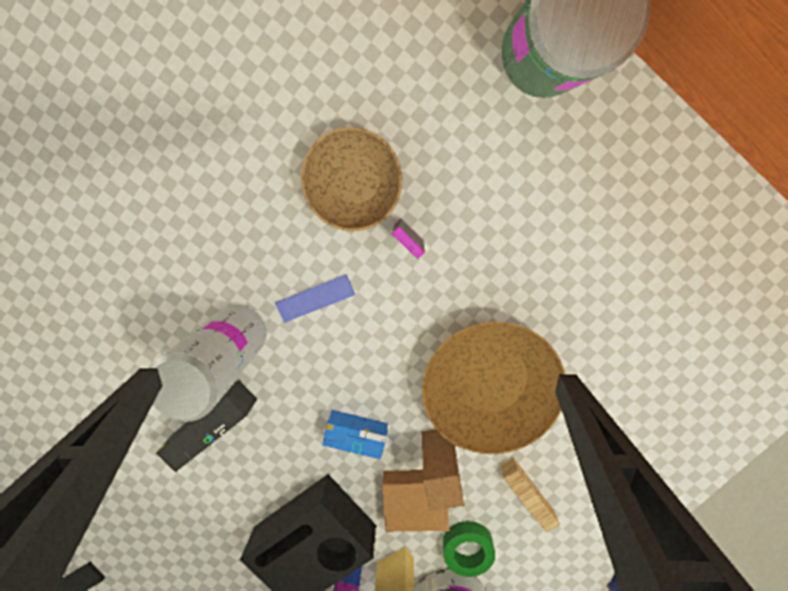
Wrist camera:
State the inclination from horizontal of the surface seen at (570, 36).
0°
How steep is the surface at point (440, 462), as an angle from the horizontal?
90°
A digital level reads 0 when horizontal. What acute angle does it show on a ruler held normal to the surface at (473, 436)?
43°
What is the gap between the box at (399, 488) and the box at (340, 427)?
1.1 in
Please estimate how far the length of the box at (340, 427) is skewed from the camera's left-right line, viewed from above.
14°
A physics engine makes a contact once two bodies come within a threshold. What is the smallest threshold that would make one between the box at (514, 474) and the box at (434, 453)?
1.8 in
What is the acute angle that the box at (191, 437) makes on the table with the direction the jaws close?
40°
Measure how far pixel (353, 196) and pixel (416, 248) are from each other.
3.7 in
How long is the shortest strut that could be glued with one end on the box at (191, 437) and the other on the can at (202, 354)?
1.0 in
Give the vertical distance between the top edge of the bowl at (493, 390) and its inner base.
1.1 in
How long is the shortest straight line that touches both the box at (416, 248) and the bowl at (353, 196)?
0.4 in
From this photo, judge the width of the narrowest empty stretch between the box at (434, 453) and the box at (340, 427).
1.3 in
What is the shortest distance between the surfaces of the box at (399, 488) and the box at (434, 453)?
0.5 in
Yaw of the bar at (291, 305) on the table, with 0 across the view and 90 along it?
22°
